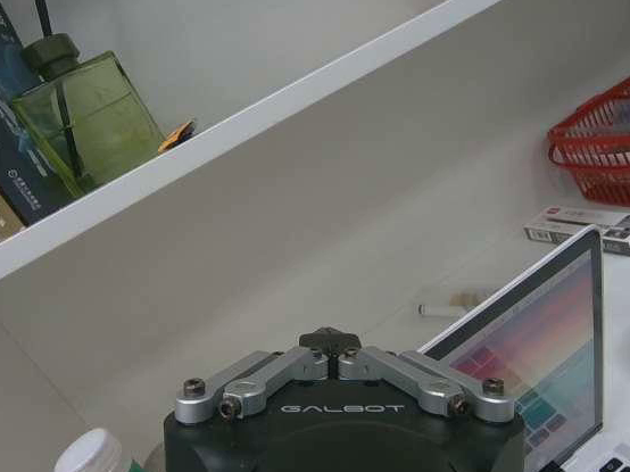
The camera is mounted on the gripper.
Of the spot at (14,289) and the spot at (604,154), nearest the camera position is the spot at (14,289).
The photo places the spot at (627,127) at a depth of 68 cm.
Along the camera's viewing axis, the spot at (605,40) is 69 cm out.
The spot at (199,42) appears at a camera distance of 49 cm.
